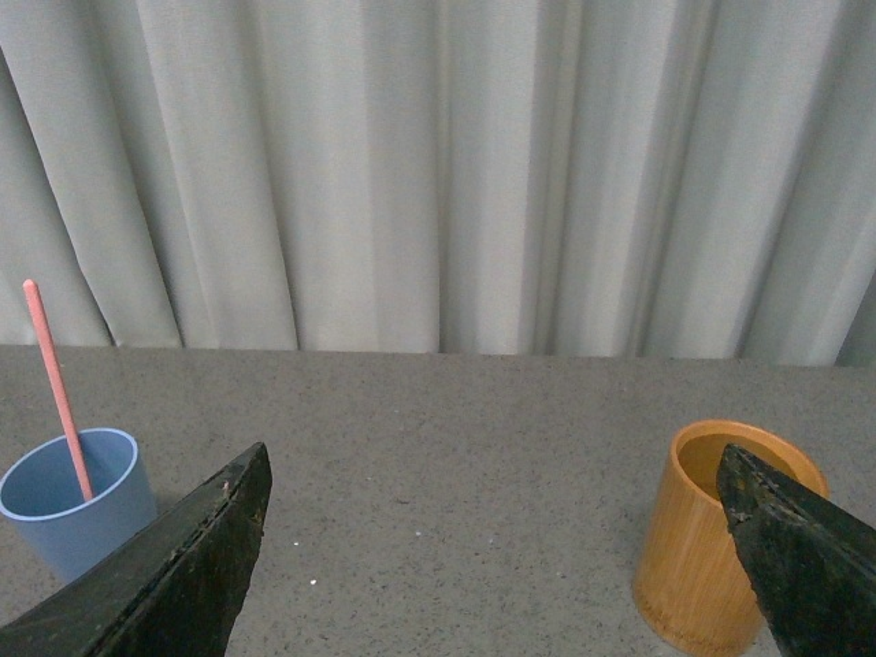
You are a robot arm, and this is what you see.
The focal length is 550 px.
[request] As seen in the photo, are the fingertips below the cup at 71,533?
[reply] No.
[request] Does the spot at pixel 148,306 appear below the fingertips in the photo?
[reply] No.
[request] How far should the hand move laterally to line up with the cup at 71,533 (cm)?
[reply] Best guess: 23 centimeters left.
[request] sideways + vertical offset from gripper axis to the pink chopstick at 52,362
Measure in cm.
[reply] It's 24 centimeters left and 11 centimeters down in the gripper's frame.
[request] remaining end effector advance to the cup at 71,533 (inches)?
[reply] Looks like 6 inches.
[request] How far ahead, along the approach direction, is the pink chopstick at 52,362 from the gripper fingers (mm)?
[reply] About 197 millimeters along the axis.
